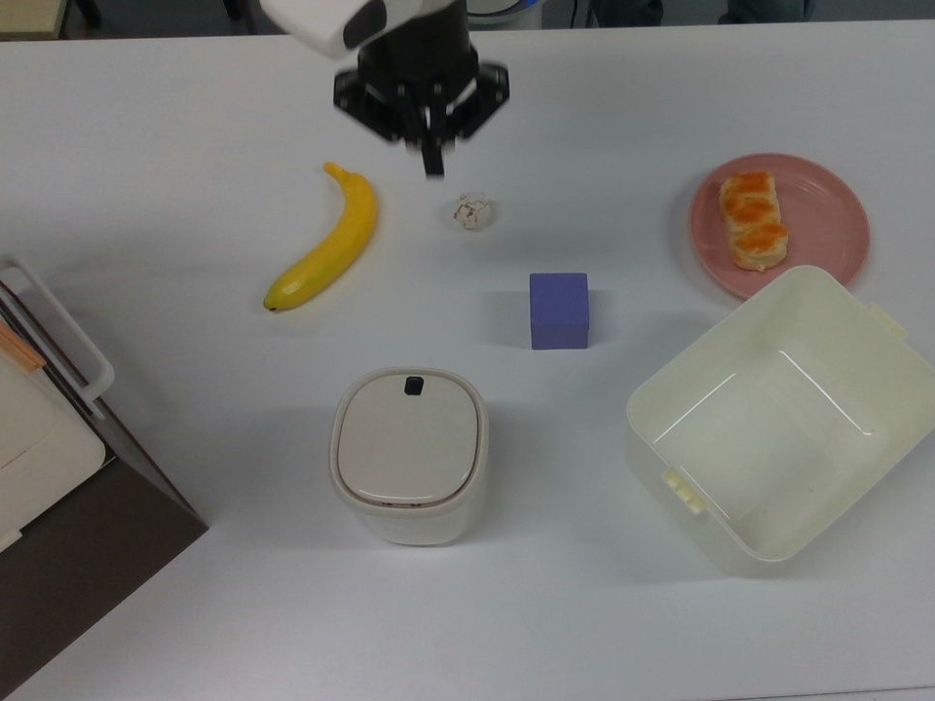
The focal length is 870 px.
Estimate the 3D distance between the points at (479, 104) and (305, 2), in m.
0.17
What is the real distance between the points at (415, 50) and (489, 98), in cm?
8.5
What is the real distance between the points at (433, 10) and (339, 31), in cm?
7.8
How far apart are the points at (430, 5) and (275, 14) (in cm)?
8.9
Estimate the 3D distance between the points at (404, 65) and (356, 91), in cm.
7.4
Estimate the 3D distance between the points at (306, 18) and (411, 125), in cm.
15.5
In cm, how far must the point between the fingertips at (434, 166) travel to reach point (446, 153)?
2.5
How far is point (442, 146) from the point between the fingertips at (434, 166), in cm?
3.2
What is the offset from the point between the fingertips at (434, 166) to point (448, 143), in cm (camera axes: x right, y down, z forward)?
1.5, -1.0, -3.2
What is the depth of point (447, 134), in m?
0.65
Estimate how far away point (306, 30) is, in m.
0.49
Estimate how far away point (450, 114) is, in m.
0.66
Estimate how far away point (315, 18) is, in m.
0.48
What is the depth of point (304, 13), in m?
0.48
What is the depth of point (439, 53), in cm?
55.8
